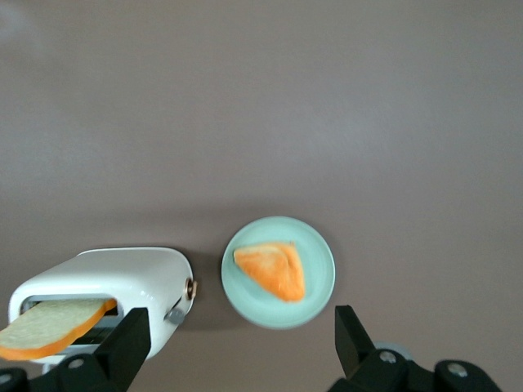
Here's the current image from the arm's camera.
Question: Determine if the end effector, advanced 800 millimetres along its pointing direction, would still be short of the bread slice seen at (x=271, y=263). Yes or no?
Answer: no

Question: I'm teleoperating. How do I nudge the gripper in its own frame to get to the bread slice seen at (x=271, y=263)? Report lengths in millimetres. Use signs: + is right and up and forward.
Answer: [19, -106, 365]

